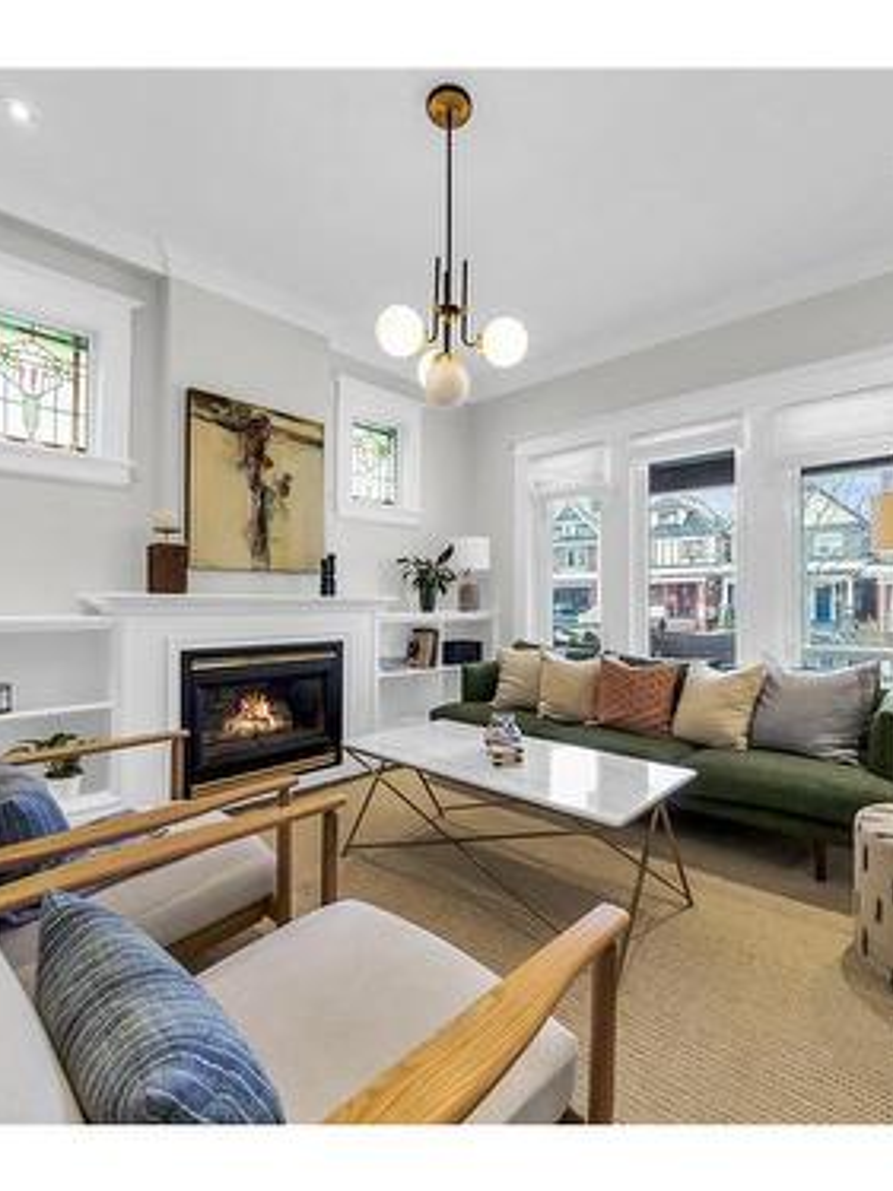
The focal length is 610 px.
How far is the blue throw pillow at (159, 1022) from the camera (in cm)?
63.8
